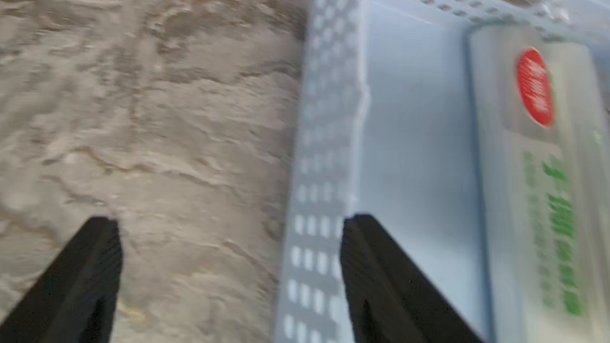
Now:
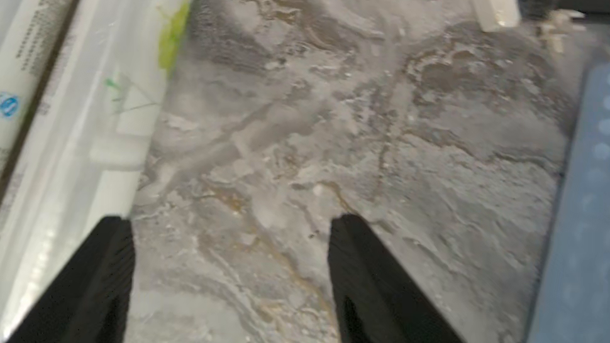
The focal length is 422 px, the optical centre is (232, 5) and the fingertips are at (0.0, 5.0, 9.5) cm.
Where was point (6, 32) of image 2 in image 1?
out of view
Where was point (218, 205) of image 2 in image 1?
out of view
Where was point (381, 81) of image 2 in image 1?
[123, 43]
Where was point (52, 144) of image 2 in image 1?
out of view
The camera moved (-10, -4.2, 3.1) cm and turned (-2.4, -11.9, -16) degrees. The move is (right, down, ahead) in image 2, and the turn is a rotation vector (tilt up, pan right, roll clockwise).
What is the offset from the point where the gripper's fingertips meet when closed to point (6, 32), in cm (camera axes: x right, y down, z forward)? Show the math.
Same point in image 1: out of view, so can't triangulate
Depth ≈ 16.9 cm
Right of the camera = (x - centre x) × depth / focal length = (6 - 232) × 16.9 / 422 = -9.1 cm
Down from the camera = (y - centre y) × depth / focal length = (32 - 5) × 16.9 / 422 = 1.1 cm
From the fingertips = (right, down, depth) - fingertips = (-9.1, 1.1, 16.9) - (0.0, 5.0, 9.5) = (-9.1, -3.9, 7.4) cm
If I closed now, would that point be between the fingertips? no
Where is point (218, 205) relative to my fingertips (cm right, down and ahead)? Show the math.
Same point in image 1: out of view, so can't triangulate
Depth ≈ 20.5 cm
Right of the camera ≈ -0.7 cm
Down from the camera ≈ 9.1 cm
From the fingertips = (right, down, depth) - fingertips = (-0.7, 9.1, 20.5) - (0.0, 5.0, 9.5) = (-0.7, 4.1, 11.0) cm
If I closed now, would that point be between the fingertips? no
